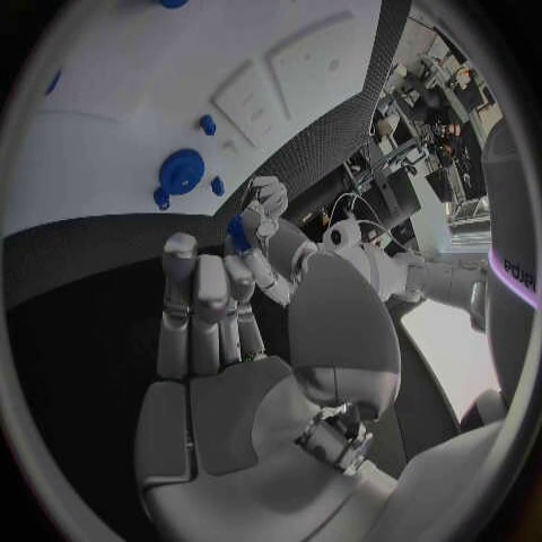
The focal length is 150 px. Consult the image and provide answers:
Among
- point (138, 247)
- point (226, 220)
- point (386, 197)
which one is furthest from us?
point (386, 197)

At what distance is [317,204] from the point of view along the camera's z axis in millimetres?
1462

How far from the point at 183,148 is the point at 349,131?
41.2cm

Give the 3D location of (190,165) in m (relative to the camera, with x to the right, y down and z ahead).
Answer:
(-0.093, -0.103, 0.155)

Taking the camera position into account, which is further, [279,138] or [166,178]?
[279,138]

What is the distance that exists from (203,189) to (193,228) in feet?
0.42

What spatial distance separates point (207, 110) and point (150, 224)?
0.18m

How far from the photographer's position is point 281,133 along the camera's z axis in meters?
0.22

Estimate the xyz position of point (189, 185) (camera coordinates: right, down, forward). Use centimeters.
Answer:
(-10.3, -9.1, 17.6)

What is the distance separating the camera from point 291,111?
0.578 ft

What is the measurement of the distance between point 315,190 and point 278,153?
1.23 meters

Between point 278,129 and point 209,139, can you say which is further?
point 278,129

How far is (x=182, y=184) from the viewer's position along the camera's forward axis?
0.17 meters

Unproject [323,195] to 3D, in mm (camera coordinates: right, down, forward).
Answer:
(542, -574, 1331)

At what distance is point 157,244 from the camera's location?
0.924ft

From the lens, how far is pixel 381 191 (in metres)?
0.89

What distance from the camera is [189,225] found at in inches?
12.29

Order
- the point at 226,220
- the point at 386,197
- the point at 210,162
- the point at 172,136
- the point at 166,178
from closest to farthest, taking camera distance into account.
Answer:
the point at 172,136 < the point at 166,178 < the point at 210,162 < the point at 226,220 < the point at 386,197

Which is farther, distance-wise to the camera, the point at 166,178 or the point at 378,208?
the point at 378,208

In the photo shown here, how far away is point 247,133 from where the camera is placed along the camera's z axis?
0.17 meters

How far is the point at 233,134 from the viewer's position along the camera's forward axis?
17.0cm

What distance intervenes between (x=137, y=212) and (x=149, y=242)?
10.1 centimetres

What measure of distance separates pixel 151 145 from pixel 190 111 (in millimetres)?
48
